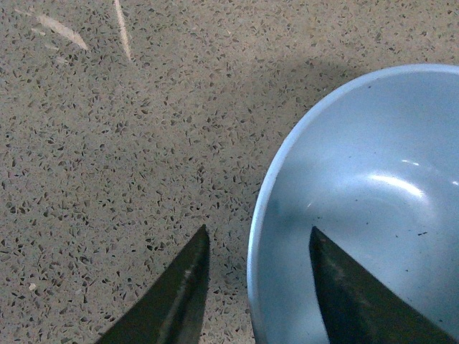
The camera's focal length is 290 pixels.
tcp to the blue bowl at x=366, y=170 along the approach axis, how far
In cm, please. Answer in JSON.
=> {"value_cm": 3.8}
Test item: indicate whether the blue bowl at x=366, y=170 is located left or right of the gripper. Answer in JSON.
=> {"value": "right"}
